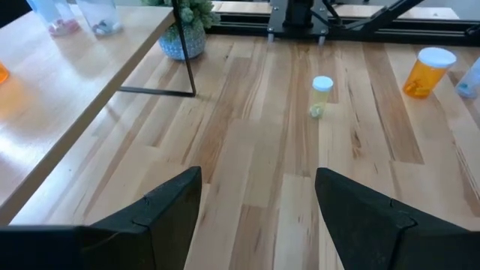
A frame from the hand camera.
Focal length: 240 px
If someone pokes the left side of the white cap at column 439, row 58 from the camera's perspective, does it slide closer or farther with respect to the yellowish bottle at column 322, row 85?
farther

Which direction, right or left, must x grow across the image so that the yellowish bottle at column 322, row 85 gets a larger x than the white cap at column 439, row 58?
left

